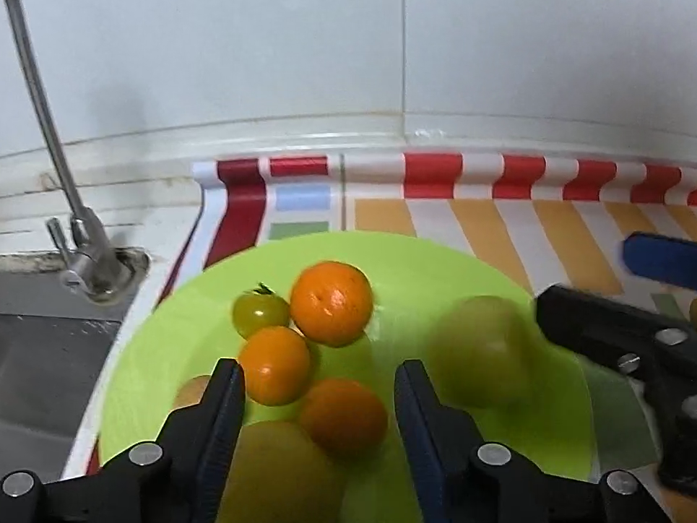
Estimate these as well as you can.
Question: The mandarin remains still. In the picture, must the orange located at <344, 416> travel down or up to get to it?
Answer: Up.

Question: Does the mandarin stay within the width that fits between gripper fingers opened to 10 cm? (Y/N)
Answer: Y.

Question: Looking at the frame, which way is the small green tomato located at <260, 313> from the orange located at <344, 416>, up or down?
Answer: Up.

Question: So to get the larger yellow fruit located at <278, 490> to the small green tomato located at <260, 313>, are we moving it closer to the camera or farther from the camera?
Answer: Farther.

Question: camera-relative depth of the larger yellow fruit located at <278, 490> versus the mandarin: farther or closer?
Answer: Closer.

